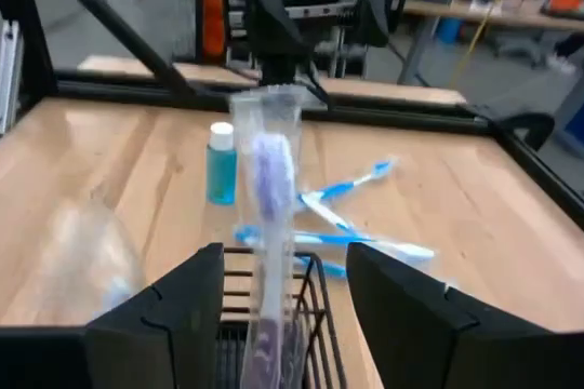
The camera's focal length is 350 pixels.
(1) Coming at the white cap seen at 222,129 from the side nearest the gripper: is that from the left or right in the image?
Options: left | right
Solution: right
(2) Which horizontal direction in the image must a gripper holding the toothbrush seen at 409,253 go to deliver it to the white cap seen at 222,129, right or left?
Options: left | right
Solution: left
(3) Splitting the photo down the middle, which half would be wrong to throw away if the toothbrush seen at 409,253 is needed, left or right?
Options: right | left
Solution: right
